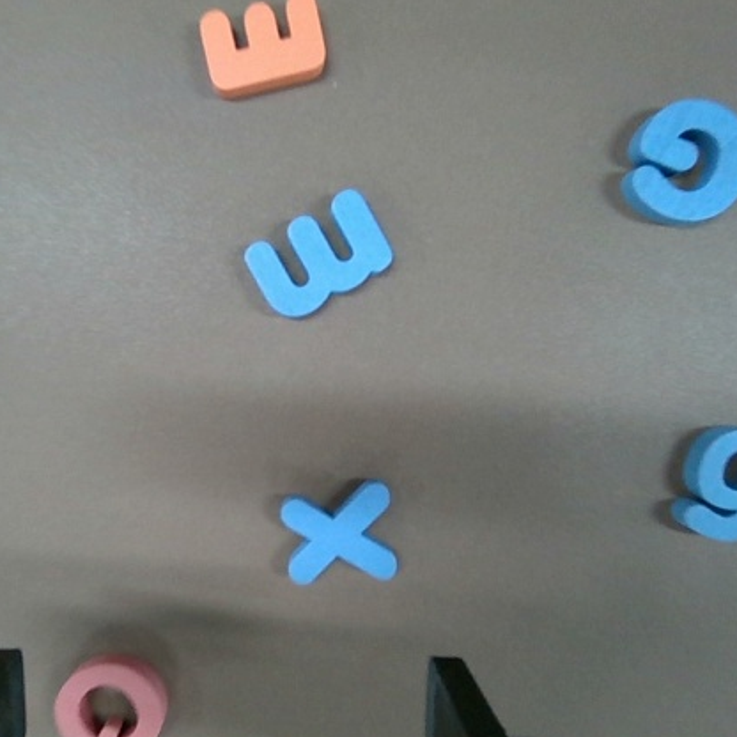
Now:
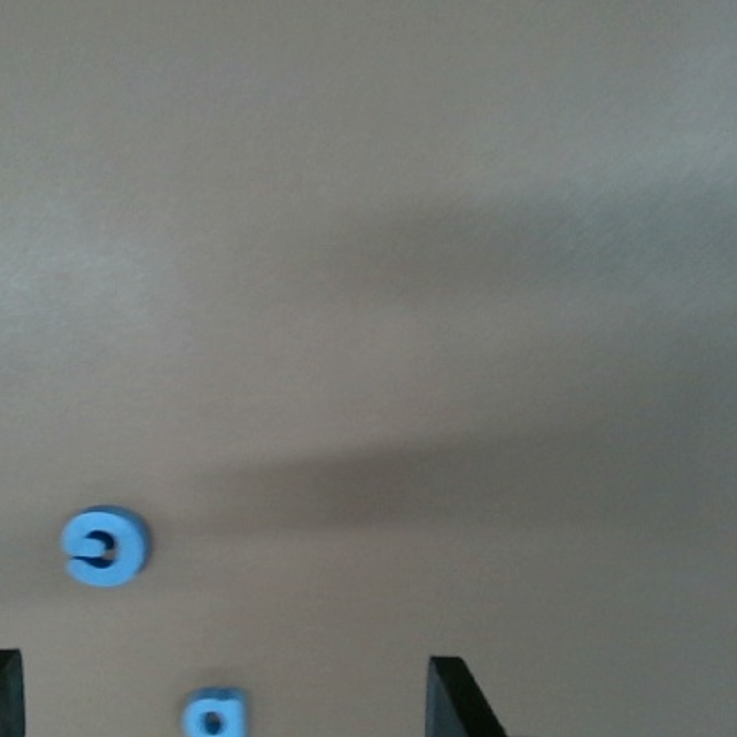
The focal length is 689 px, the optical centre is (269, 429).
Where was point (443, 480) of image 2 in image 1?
out of view
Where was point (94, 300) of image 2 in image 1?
out of view
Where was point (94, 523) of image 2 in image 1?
[695, 120]
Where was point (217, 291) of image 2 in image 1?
out of view
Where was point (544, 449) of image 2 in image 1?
out of view
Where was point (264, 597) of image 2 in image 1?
out of view
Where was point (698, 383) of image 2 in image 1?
out of view
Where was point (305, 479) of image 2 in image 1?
out of view
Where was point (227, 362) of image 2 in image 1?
out of view
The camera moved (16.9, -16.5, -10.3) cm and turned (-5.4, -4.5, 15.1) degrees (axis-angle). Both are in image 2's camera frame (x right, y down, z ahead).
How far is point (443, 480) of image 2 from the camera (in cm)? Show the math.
Match in image 1: out of view, so can't triangulate
Estimated depth ≈ 26.6 cm
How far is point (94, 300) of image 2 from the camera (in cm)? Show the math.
Match in image 1: out of view, so can't triangulate
Estimated depth ≈ 25.5 cm
